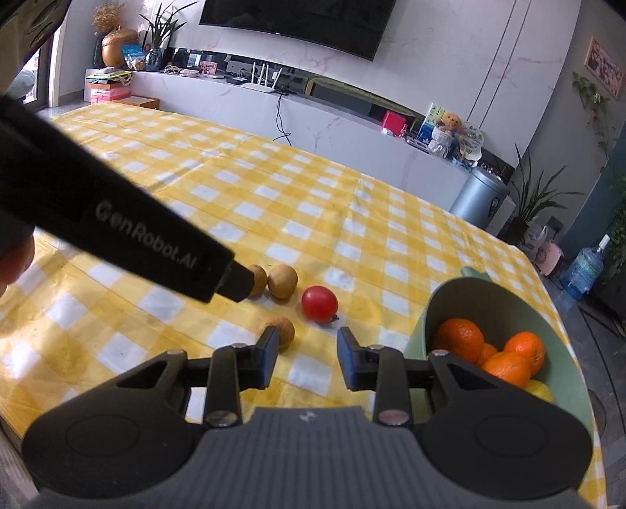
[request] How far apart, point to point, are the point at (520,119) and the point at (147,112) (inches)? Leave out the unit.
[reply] 81.2
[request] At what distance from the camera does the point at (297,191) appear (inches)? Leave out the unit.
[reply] 16.0
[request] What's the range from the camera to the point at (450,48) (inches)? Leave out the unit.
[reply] 50.0
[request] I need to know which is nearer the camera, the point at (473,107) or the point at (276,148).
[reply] point at (276,148)
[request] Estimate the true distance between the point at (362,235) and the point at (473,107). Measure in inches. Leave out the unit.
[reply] 69.0
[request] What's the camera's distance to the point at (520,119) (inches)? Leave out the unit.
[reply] 54.6
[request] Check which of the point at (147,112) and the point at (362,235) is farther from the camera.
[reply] point at (147,112)
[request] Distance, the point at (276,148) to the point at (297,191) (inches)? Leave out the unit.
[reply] 6.6
